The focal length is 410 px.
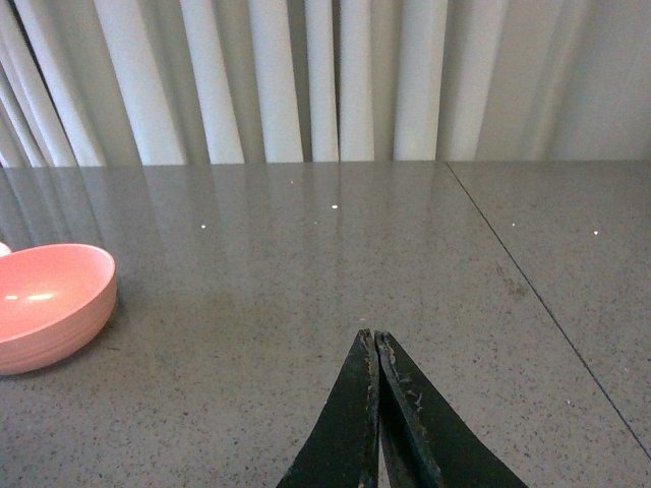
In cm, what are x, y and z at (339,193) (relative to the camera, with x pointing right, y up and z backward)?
(2.0, 8.2, -60.2)

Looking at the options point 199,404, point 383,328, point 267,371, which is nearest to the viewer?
point 199,404

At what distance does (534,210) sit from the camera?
1.772ft

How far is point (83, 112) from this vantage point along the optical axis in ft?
2.234

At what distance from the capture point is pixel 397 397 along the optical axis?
75 mm

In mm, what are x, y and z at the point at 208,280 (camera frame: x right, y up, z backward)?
(-123, -33, -422)

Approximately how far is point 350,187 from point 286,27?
0.834ft

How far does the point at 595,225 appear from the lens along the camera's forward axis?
50.3 cm

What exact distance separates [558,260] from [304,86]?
457 mm

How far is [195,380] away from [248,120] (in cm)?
50.9

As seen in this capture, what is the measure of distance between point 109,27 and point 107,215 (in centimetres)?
28.7

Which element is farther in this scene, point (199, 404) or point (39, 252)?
point (39, 252)

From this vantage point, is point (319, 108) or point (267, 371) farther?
point (319, 108)

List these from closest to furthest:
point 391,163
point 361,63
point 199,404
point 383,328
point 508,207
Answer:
1. point 199,404
2. point 383,328
3. point 508,207
4. point 361,63
5. point 391,163

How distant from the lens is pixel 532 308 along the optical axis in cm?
36.9

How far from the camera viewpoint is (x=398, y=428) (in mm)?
74

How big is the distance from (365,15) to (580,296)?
1.535ft

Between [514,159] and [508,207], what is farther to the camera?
[514,159]

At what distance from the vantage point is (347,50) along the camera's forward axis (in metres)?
0.605

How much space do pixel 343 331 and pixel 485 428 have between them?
13.2cm

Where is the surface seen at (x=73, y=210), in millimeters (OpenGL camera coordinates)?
(-364, 55, -580)

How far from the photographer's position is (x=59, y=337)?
0.299 m

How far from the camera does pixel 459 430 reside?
66 millimetres
